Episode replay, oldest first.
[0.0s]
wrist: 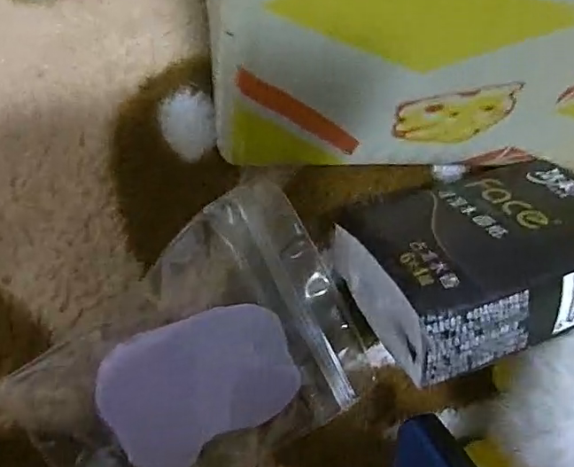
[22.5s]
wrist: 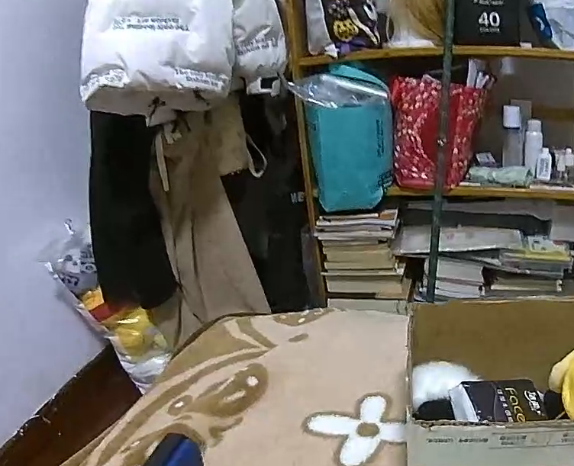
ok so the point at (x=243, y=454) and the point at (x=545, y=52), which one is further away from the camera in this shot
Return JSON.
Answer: {"estimate": "point at (x=545, y=52)"}
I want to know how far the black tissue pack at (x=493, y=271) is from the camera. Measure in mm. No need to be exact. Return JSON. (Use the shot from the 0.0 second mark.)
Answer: {"estimate_mm": 98}
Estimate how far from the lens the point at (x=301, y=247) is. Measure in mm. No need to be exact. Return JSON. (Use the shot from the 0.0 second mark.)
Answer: {"estimate_mm": 129}
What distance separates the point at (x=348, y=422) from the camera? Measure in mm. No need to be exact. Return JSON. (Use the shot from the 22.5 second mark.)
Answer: {"estimate_mm": 396}
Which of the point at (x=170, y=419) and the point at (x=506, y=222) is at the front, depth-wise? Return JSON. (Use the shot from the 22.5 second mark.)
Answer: {"estimate": "point at (x=170, y=419)"}
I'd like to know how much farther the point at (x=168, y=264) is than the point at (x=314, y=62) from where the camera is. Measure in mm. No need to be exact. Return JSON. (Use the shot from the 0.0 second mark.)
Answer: {"estimate_mm": 29}
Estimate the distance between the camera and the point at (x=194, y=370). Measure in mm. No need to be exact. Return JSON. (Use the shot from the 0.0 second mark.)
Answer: {"estimate_mm": 107}
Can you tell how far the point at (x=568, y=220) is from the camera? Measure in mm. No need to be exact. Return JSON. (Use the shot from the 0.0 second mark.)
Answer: {"estimate_mm": 109}
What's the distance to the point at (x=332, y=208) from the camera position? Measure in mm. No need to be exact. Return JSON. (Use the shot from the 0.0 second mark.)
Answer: {"estimate_mm": 139}
